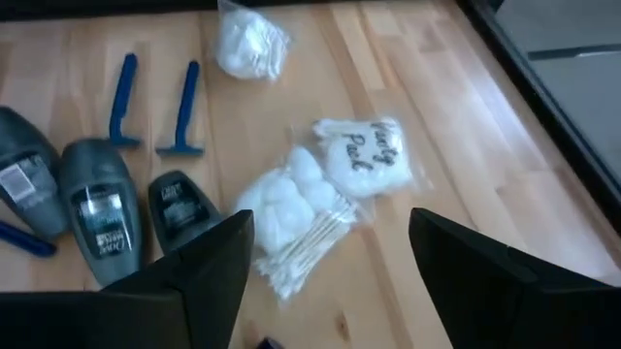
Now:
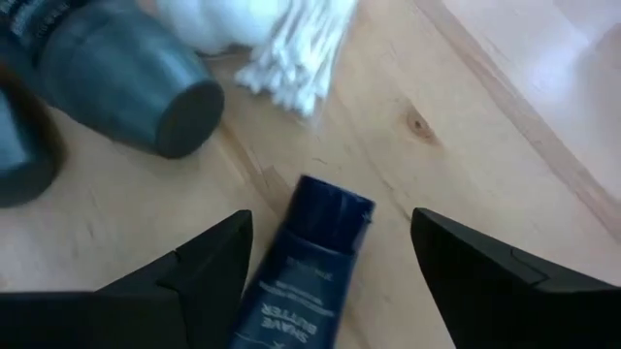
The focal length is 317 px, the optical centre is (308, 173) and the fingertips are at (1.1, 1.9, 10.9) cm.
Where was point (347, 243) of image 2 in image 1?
out of view
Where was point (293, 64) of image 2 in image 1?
[285, 272]
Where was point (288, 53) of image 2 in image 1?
[285, 265]
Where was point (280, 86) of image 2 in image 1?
[275, 279]
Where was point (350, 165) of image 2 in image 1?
[296, 337]
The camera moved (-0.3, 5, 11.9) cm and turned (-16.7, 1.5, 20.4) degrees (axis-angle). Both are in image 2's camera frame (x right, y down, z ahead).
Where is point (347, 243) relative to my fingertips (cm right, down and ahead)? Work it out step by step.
In image 1: out of view, so can't triangulate
Depth by eye ≈ 10.1 cm
Right of the camera = (x - centre x) · depth / focal length = (347 - 308) · 10.1 / 317 = 1.2 cm
Down from the camera = (y - centre y) · depth / focal length = (243 - 173) · 10.1 / 317 = 2.2 cm
From the fingertips = (right, down, depth) - fingertips = (1.2, 2.2, 10.1) - (1.1, 1.9, 10.9) = (0.1, 0.3, -0.8) cm
Would closing now pinch that exact spot? yes
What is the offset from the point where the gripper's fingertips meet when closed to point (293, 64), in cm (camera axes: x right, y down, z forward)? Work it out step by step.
In image 1: (285, 272)
Lens distortion: small
Without the rotation = (285, 272) rotated by (16.7, -1.5, -20.4) degrees = (296, 182)
Disparity in y = 182 - 64 = 118 px
Pixels from centre = 182 - 173 = 9 px
Depth = (focal length · move down - pixels from centre · move ahead) / disparity = (317 · 5 - 9 · 11.9) / 118 = (1585 - 107.1) / 118 = 1477.9 / 118 = 12.5 cm
Right of the camera = (x - centre x) · depth / focal length = (293 - 308) · 12.5 / 317 = -0.6 cm
Down from the camera = (y - centre y) · depth / focal length = (64 - 173) · 12.5 / 317 = -4.3 cm
From the fingertips = (right, down, depth) - fingertips = (-0.6, -4.3, 12.5) - (1.1, 1.9, 10.9) = (-1.7, -6.2, 1.6) cm
Would closing now pinch that exact spot? no
